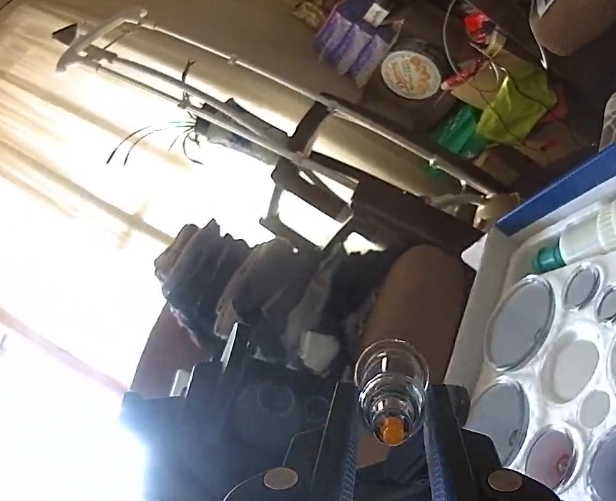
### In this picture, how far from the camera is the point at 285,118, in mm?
1712 millimetres

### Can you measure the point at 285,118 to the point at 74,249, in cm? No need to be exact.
94 centimetres

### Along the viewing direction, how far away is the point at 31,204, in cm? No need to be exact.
143 centimetres

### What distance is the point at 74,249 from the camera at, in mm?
1424 millimetres

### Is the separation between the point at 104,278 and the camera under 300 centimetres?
yep

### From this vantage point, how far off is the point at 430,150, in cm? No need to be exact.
122 centimetres

